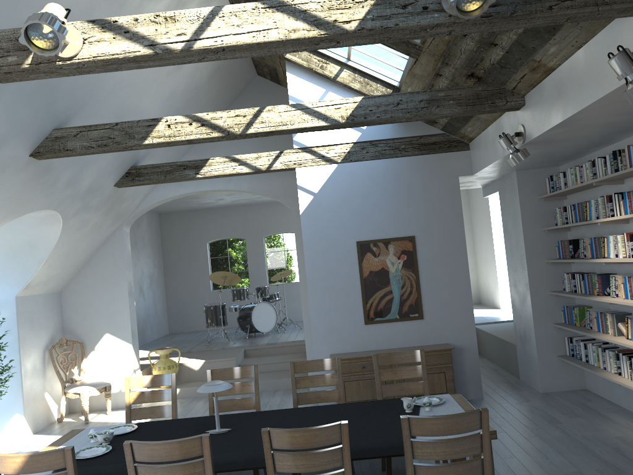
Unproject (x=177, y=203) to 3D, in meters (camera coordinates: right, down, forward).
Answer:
(-3.04, -0.73, 11.96)

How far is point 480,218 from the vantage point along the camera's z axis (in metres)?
12.5

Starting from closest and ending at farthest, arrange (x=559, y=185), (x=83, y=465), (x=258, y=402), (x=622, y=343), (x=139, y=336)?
(x=83, y=465), (x=258, y=402), (x=622, y=343), (x=559, y=185), (x=139, y=336)

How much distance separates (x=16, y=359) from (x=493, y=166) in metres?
6.39

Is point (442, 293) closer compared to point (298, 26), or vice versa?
point (298, 26)

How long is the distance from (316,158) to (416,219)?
1488mm

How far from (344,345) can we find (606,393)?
304cm

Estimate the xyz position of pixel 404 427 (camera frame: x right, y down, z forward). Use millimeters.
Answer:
(467, 1008, 2908)

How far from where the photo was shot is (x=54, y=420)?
7715mm

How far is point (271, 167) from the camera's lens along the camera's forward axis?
275 inches

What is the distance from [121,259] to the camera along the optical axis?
8245 mm

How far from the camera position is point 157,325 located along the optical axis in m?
12.5

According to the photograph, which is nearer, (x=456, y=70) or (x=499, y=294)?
(x=456, y=70)

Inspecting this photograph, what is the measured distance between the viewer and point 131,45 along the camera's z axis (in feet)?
9.96

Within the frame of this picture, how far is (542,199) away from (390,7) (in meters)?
4.54

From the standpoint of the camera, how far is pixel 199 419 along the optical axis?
13.9ft

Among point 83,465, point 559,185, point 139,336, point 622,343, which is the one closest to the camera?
point 83,465

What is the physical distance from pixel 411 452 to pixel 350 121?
3021mm

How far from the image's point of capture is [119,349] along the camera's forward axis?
26.9 feet

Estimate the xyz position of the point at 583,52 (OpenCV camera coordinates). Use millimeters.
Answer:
(1856, -1288, 3815)

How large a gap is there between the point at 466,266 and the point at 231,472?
439 centimetres

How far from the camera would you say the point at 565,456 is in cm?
472

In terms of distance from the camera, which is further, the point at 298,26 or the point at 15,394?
the point at 15,394
